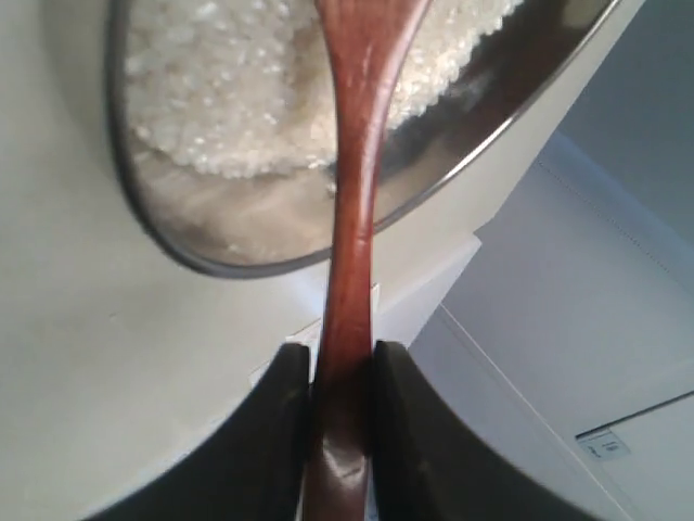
The white rice at 228,98 appears at a camera distance of four inches.
Between the dark reddish-brown wooden spoon at 352,194 and the surface at 288,169, the one that comes first in depth is the dark reddish-brown wooden spoon at 352,194.
Relative to the camera, the surface at 538,410 is deeper than the surface at 690,308 by twenty-two inches.
Between the surface at 601,46 and the surface at 652,67, the nearer to the camera turns out to be the surface at 601,46.
The surface at 653,227 sits thirty-two inches from the camera.
The surface at 682,23 has a depth from the camera of twenty-four inches.
The straight-line distance between the surface at 538,410 and the white rice at 228,98 is sixty-one inches.
